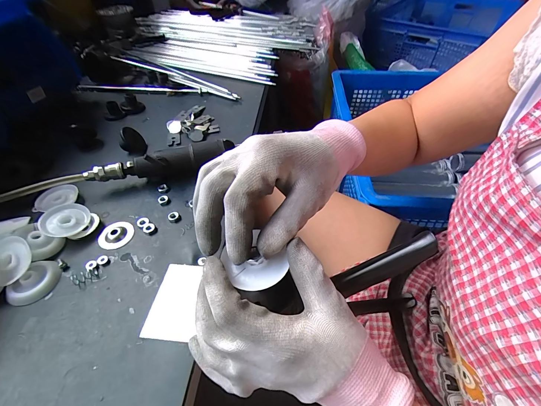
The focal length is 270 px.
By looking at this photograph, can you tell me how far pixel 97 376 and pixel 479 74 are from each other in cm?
43.2

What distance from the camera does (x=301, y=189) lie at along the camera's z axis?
7.57 inches

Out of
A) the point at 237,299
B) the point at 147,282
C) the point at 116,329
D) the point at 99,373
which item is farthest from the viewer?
the point at 147,282

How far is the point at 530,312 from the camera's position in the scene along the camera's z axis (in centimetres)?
15.6

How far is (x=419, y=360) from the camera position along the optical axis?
0.910 feet

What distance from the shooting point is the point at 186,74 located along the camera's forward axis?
65.9 cm

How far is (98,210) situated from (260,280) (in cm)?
28.1

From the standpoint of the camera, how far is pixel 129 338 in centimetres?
24.2

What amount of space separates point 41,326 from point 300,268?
0.26 metres

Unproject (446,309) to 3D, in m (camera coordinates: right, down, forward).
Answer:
(0.150, 0.091, 0.228)

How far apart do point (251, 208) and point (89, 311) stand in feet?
0.70

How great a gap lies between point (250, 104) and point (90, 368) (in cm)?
48.5

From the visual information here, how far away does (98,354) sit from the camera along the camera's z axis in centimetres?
23.4

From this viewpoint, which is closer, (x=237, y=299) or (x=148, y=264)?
(x=237, y=299)

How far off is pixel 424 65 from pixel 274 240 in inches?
54.61

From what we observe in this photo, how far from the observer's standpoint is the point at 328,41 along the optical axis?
3.040ft

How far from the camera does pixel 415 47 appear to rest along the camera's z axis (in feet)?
4.05

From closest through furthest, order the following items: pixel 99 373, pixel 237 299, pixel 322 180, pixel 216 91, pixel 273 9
pixel 237 299 → pixel 322 180 → pixel 99 373 → pixel 216 91 → pixel 273 9

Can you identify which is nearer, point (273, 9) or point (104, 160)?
point (104, 160)

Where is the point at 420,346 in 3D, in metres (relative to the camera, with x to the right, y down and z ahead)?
(0.150, 0.143, 0.266)

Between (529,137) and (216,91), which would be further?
(216,91)

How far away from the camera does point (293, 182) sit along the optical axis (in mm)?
195

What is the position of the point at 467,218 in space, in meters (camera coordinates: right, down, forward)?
(0.158, 0.013, 0.213)
